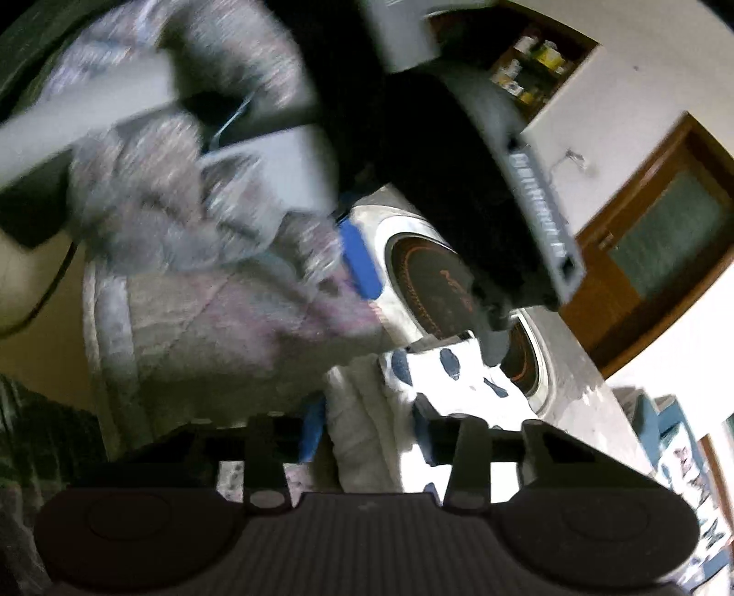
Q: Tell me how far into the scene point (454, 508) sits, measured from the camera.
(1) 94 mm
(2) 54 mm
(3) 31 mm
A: 2
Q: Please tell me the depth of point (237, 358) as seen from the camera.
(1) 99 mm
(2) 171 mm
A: 2
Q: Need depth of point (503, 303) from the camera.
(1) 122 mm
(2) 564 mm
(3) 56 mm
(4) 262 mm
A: 1
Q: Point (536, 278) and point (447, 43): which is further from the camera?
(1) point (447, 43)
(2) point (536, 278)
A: 1
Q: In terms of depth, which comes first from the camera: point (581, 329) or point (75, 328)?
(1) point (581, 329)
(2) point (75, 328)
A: 2
